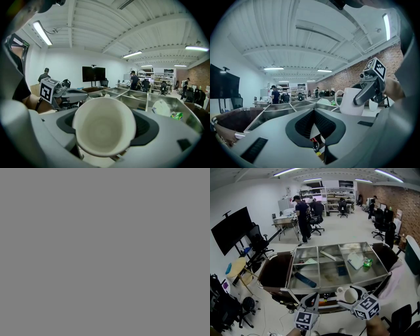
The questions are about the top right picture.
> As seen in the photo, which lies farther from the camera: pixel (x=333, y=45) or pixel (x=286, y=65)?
I think pixel (x=286, y=65).
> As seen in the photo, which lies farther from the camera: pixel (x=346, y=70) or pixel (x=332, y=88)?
I think pixel (x=332, y=88).
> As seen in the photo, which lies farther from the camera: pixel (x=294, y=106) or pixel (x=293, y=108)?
I think pixel (x=294, y=106).
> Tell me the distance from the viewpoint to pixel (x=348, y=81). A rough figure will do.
3.1 metres from the camera.
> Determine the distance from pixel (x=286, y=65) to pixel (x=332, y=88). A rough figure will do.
Close to 4.0 metres.
